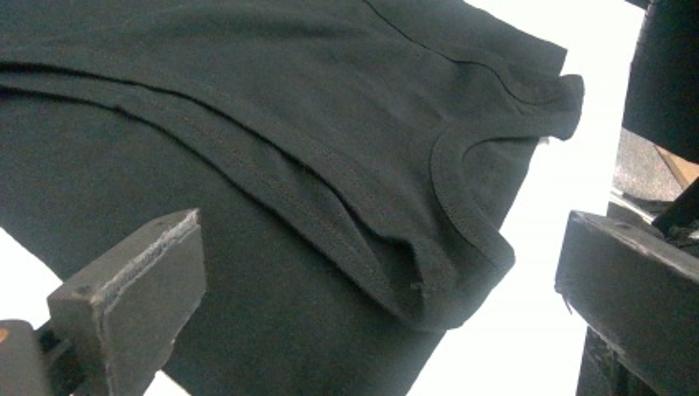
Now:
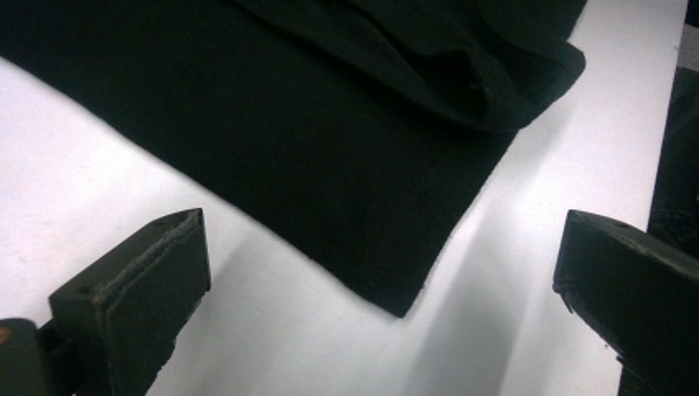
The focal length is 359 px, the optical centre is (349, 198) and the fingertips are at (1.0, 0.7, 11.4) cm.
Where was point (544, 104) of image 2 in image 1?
[475, 306]
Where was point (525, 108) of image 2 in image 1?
[457, 309]
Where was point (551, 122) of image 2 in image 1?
[483, 314]
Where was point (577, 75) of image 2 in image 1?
[506, 272]
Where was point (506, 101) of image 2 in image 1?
[441, 302]
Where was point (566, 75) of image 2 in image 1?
[496, 275]
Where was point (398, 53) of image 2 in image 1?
[353, 229]
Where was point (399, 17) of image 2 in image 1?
[359, 189]
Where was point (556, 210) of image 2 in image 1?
out of view
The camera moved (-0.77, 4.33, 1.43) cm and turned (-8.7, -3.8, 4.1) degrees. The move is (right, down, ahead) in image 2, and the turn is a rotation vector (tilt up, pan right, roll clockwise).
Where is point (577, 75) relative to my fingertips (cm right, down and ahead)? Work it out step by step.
Same point in image 1: (506, 272)
Lens distortion: small
Corrected for the turn = (506, 272) rotated by (8.7, 3.8, -4.1) degrees = (535, 206)
Disparity in y = 206 - 75 = 131 px
Pixels from centre = 206 - 198 = 8 px
Depth = (focal length × move down - pixels from centre × move ahead) / disparity = (359 × 4.33 - 8 × 1.43) / 131 = (1554.47 - 11.44) / 131 = 1543.03 / 131 = 11.8 cm
Right of the camera = (x - centre x) × depth / focal length = (577 - 349) × 11.8 / 359 = 7.5 cm
Down from the camera = (y - centre y) × depth / focal length = (75 - 198) × 11.8 / 359 = -4.0 cm
Offset = (right, down, depth) - fingertips = (7.5, -4.0, 11.8) - (1.0, 0.7, 11.4) = (6.5, -4.7, 0.4) cm
Between the fingers? no
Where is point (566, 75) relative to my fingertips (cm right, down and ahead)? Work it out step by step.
Same point in image 1: (496, 275)
Lens distortion: small
Corrected for the turn = (496, 275) rotated by (8.7, 3.8, -4.1) degrees = (525, 209)
Disparity in y = 209 - 75 = 134 px
Pixels from centre = 209 - 198 = 11 px
Depth = (focal length × move down - pixels from centre × move ahead) / disparity = (359 × 4.33 - 11 × 1.43) / 134 = (1554.47 - 15.73) / 134 = 1538.74 / 134 = 11.5 cm
Right of the camera = (x - centre x) × depth / focal length = (566 - 349) × 11.5 / 359 = 7.0 cm
Down from the camera = (y - centre y) × depth / focal length = (75 - 198) × 11.5 / 359 = -3.9 cm
Offset = (right, down, depth) - fingertips = (7.0, -3.9, 11.5) - (1.0, 0.7, 11.4) = (6.0, -4.6, 0.1) cm
Between the fingers? no
